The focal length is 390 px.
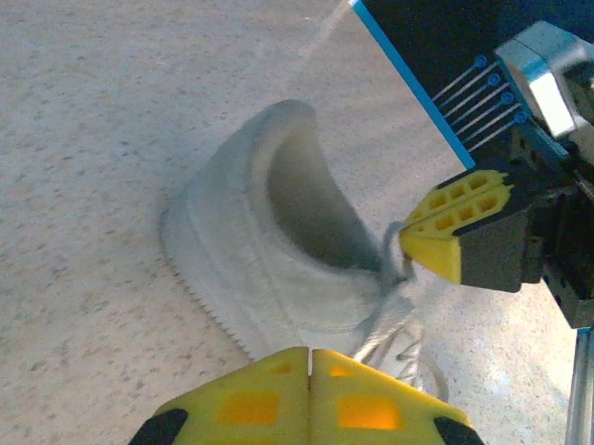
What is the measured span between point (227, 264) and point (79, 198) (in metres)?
0.096

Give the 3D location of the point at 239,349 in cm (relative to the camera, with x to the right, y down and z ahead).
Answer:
(-3.5, 7.7, 23.7)

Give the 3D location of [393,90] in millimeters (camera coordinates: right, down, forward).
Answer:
(143, -197, 582)

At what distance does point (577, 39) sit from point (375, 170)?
0.946 feet

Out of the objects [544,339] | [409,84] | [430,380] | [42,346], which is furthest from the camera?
[409,84]

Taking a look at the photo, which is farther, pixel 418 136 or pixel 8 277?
pixel 418 136

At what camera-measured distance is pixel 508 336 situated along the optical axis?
0.444 m

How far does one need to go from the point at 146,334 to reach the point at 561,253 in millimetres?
221

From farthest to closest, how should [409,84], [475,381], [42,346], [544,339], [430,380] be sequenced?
[409,84] > [544,339] > [475,381] > [430,380] > [42,346]

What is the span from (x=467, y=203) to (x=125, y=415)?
0.202 m

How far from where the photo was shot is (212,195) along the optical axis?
19.5cm

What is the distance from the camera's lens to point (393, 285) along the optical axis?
18.1 cm

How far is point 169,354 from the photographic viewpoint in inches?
8.34

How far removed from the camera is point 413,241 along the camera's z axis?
0.218 metres

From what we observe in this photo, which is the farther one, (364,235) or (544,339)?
(544,339)

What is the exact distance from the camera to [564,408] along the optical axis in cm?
44.5

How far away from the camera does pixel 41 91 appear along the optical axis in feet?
0.786

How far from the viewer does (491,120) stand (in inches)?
25.37

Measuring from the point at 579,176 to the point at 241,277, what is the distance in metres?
0.176

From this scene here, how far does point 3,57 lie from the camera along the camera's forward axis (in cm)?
23.5

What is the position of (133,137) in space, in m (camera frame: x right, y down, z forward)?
(-0.109, -0.057, 0.264)

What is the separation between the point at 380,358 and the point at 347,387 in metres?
0.118

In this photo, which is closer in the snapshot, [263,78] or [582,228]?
[582,228]
